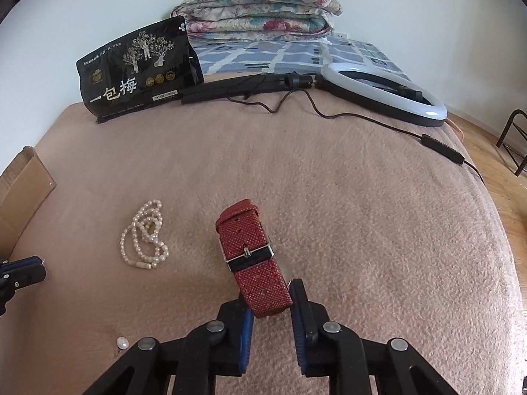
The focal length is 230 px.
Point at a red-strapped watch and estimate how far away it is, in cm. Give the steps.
Position in the image: (247, 251)
Endpoints: (229, 268), (272, 251)
Apparent span = √((272 - 229)² + (268 - 251)²) = 46 px
Physical span ≈ 1.9 cm
Distance from the camera = focal length · physical span / apparent span = 230 · 1.9 / 46 = 9.5 cm
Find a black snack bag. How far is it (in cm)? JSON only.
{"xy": [142, 70], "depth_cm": 26.7}
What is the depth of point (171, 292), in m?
0.14
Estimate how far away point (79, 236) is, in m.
0.16
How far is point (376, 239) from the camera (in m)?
0.15
